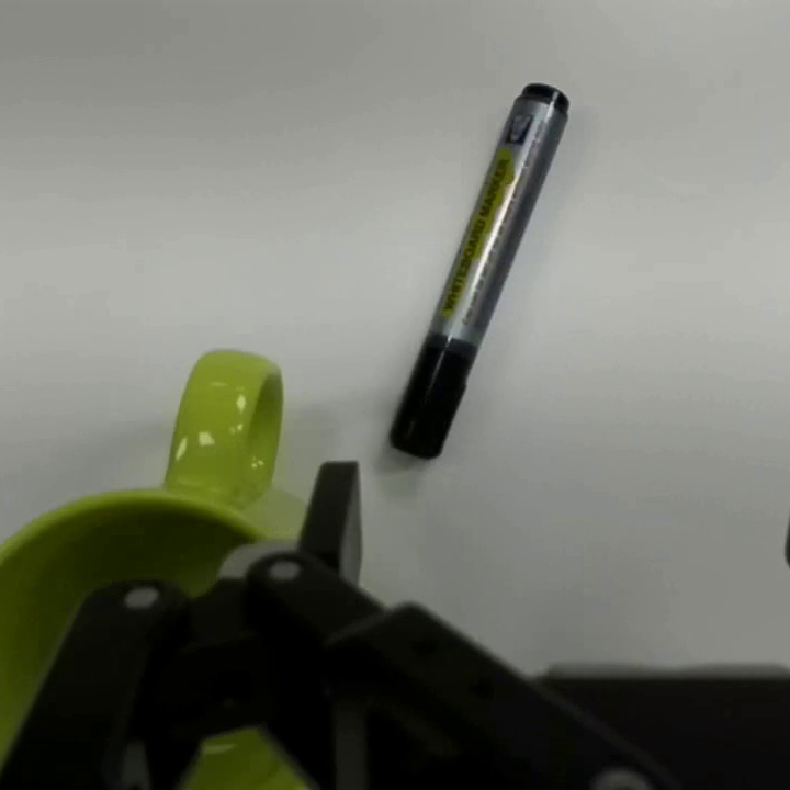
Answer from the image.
**Question:** Determine the length of the marker.
**Answer:** The span of the marker along its longest direction is 5.1 in.

**Question:** Would you mind estimating how wide the marker is?
**Answer:** The physical width of the marker comes out to 0.7 in.

**Question:** Tell me the distance from the camera to the marker.
**Answer:** The camera is separated from the marker by 10.4 in.

**Question:** Find the real distance, not the image one, between the marker at (530, 138) and the mug at (155, 533).
**Answer:** The estimated distance from the mug at (155, 533) to the marker at (530, 138) is 6.7 in.

